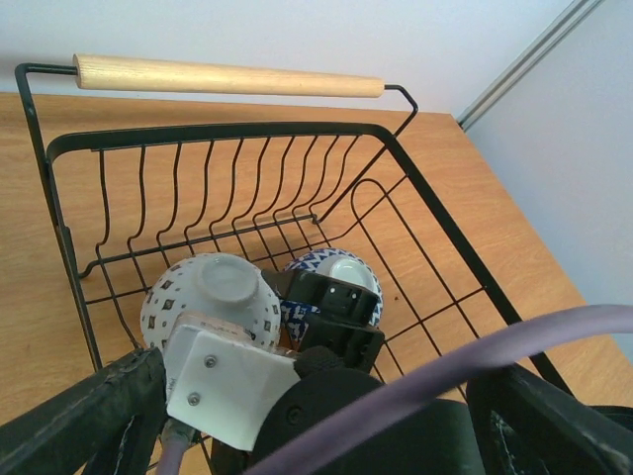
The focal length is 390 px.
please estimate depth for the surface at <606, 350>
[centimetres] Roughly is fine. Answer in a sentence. The estimated depth of the surface at <606, 350> from the camera is 66 centimetres.
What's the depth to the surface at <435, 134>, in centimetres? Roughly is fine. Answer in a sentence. Seen from the camera, the surface at <435, 134> lies at a depth of 78 centimetres.
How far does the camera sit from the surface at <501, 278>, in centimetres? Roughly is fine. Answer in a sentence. The range from the camera to the surface at <501, 278> is 62 centimetres.
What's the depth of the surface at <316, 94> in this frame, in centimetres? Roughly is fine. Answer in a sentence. In this image, the depth of the surface at <316, 94> is roughly 31 centimetres.
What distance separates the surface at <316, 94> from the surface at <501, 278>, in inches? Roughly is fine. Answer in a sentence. Taking depth into account, the surface at <316, 94> and the surface at <501, 278> are 19 inches apart.
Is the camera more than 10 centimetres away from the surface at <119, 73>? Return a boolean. True
